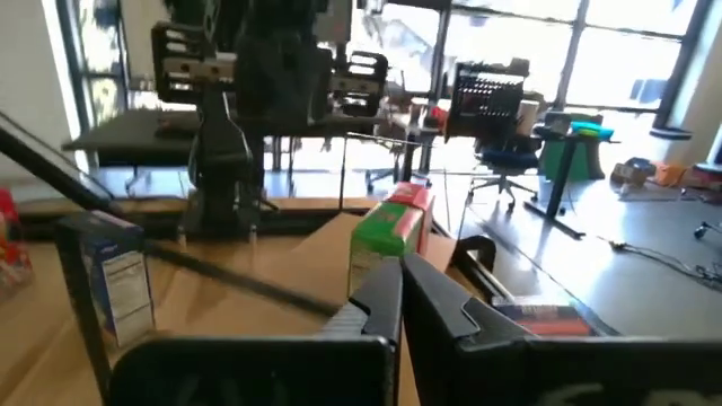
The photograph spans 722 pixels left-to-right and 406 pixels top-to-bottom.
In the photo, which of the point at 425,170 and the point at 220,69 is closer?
the point at 220,69

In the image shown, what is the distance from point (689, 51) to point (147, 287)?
5.56 m

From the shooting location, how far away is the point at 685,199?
3.89 meters

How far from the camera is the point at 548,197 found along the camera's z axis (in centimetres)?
347.6

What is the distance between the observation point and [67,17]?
9.100 feet

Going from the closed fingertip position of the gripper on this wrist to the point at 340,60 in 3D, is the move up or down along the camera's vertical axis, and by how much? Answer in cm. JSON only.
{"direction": "up", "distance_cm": 14.1}

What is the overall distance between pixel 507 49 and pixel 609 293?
100.63 inches

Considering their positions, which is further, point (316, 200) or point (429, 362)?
point (316, 200)

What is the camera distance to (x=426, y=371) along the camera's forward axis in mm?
77

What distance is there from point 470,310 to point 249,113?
0.25 metres

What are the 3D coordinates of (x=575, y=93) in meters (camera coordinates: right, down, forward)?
(2.284, -1.210, 3.996)

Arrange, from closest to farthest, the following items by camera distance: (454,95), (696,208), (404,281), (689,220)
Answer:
(404,281) < (454,95) < (689,220) < (696,208)

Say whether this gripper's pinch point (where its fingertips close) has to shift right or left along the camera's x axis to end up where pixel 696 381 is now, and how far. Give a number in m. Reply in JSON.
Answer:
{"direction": "right", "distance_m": 0.022}

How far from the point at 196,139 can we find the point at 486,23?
3.66 metres

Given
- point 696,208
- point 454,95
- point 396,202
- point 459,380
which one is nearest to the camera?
point 459,380

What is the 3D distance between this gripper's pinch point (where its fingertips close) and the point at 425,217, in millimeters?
237

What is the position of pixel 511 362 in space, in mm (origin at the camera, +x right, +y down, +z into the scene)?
(16, 18, 41)

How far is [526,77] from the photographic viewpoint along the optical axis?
222.6 cm

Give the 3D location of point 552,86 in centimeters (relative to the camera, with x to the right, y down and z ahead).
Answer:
(195.7, -124.1, 386.6)

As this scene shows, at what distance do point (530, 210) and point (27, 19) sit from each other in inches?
166.22

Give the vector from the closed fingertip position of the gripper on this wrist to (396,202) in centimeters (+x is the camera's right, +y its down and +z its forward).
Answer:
(1.6, -1.9, 22.7)

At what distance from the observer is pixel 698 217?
345.1 centimetres

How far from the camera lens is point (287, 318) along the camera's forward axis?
1.184 feet

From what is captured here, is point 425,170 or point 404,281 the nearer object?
point 404,281

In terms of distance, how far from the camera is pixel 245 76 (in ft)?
0.88

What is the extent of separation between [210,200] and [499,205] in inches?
124.60

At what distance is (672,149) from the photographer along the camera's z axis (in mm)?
3997
